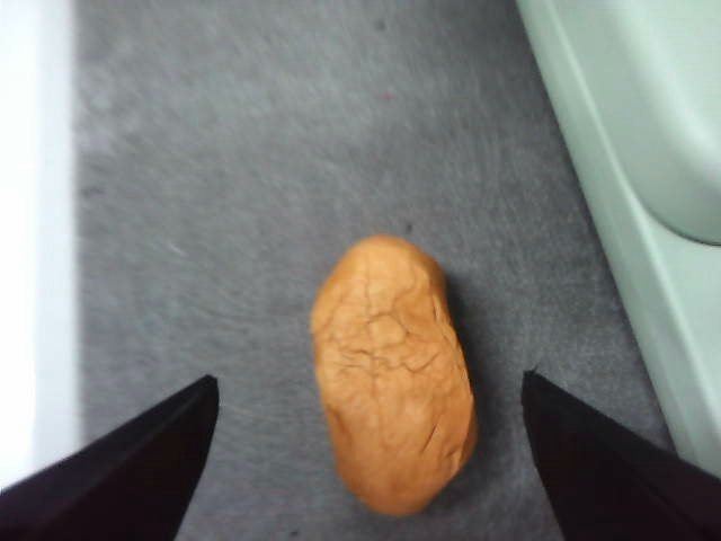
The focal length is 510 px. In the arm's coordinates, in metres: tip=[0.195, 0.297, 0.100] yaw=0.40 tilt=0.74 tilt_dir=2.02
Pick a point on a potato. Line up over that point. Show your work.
Potato: pixel (391, 374)
Spot straight below the gripper: (376, 405)
Gap right in the image ≈ 0.005 m
Gap up in the image ≈ 0.009 m
Image right, in the arm's axes = (cos(yaw), sin(yaw)) = (cos(0.40), sin(0.40)) = (0.921, 0.389)
Image up, in the arm's axes = (-sin(yaw), cos(yaw)) = (-0.389, 0.921)
Move = gap right * image right + gap up * image up = 0.005 * (0.921, 0.389) + 0.009 * (-0.389, 0.921) = (0.001, 0.010) m
Target = tip + move = (0.195, 0.297) + (0.001, 0.010) = (0.196, 0.307) m
Distance to move = sqrt(0.001^2 + 0.010^2) = 0.010 m
Lined up already (within 0.02 m)? 0.010 < 0.02, so yes
